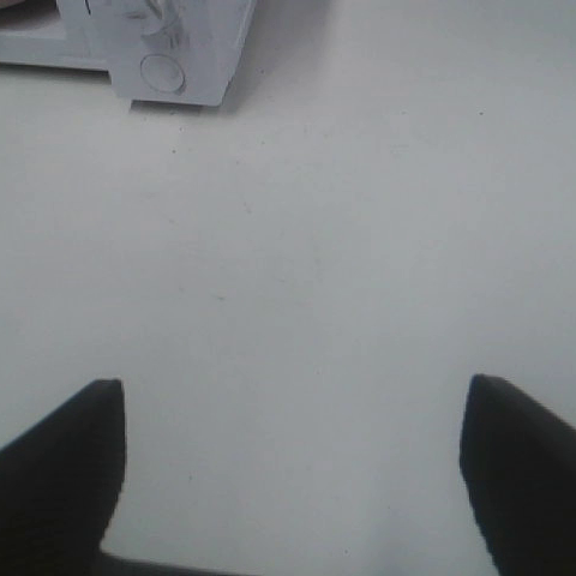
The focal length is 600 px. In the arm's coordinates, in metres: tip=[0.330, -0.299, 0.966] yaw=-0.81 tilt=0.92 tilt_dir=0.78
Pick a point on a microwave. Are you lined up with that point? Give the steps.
Microwave: pixel (165, 51)
Where the gripper would land if lowered straight down: (290, 559)
Gap right in the picture: about -0.098 m
Gap up in the picture: about 0.357 m
Picture right, in the arm's axes = (cos(yaw), sin(yaw)) = (cos(-0.81), sin(-0.81)) = (0.689, -0.724)
Picture up, in the arm's axes = (-sin(yaw), cos(yaw)) = (0.724, 0.689)
Move = gap right * picture right + gap up * picture up = -0.098 * (0.689, -0.724) + 0.357 * (0.724, 0.689) = (0.191, 0.317) m
Goal = tip + move = (0.330, -0.299) + (0.191, 0.317) = (0.521, 0.018) m
Distance to move = sqrt(0.191^2 + 0.317^2) = 0.370 m
Lined up (within 0.02 m)? 0.370 >= 0.02, so no
